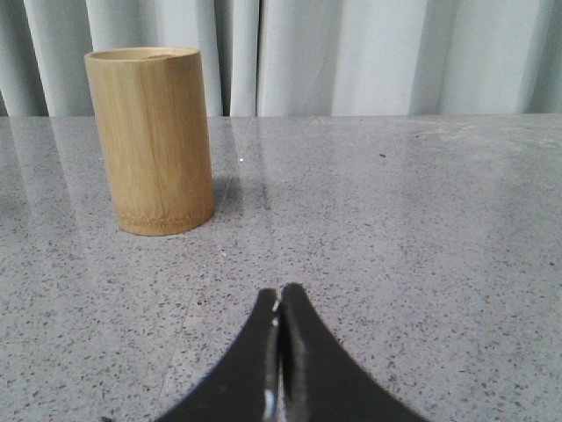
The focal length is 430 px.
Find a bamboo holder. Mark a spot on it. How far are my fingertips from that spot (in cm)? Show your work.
Where the fingertips would meet: at (289, 319), depth ≈ 11.7 cm
Bamboo holder: at (147, 88), depth ≈ 28.5 cm
Forward = object depth − fingertip depth = 28.5 − 11.7 = 16.8 cm
Right of the fingertips ≈ -8.9 cm
Down from the fingertips ≈ -10.6 cm
Straight-line distance = √(forward² + right² + down²) = √(16.8² + (-8.9)² + (-10.6)²) = 21.8 cm
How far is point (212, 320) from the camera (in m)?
0.244
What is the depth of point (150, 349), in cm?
22.4
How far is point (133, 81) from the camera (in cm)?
28.1
